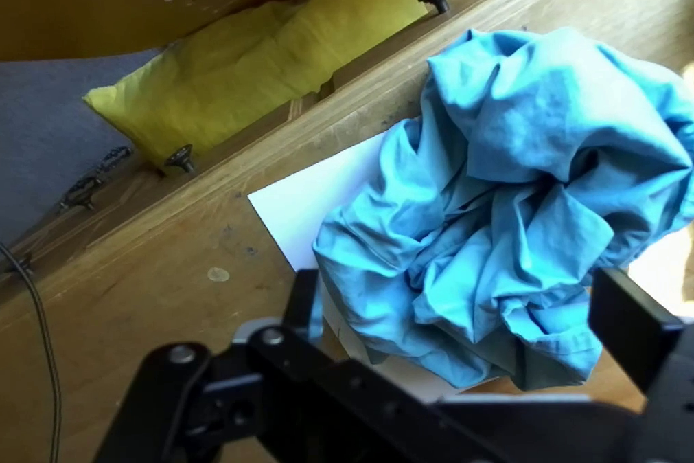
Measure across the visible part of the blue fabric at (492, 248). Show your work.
Actual span ≈ 25.3 cm
Edges: (418, 363), (619, 53)
Span in pixels = sqrt((619 - 418)^2 + (363 - 53)^2) = 369 px
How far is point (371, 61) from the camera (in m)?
0.40
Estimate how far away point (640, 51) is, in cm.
35.7
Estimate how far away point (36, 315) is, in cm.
42.5
